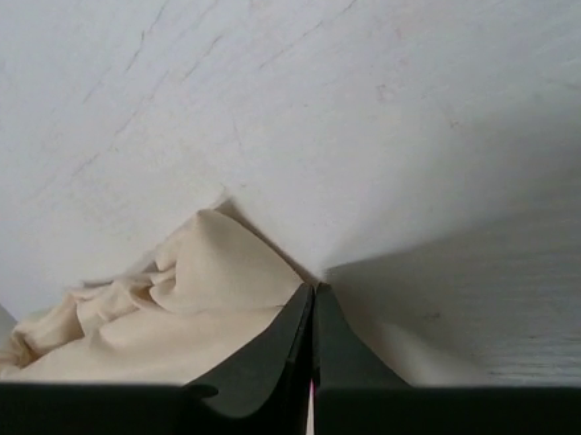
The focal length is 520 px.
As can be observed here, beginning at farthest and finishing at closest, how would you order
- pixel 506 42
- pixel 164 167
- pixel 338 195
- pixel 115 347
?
pixel 115 347 > pixel 164 167 > pixel 338 195 > pixel 506 42

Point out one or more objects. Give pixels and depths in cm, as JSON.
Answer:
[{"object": "trousers", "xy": [166, 311], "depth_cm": 20.5}]

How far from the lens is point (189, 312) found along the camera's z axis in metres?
0.188

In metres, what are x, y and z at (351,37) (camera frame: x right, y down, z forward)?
(0.010, -0.031, 0.089)

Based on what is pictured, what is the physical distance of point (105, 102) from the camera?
6.28 inches

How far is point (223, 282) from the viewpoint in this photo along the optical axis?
0.161 metres

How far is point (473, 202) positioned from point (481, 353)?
0.143 feet

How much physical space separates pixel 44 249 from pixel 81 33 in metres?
0.212

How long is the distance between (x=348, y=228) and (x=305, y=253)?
22 mm

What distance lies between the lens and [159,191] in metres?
0.173

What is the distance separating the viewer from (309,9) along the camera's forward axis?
3.60 inches

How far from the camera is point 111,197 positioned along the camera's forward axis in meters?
0.202

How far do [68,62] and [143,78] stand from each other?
0.035 metres

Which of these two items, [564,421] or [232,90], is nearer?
[564,421]

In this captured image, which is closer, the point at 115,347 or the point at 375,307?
the point at 375,307

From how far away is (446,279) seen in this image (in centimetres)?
11.0

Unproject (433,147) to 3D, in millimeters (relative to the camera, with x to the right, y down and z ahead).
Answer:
(25, -12, 91)

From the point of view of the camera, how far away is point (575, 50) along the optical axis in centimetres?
6.7
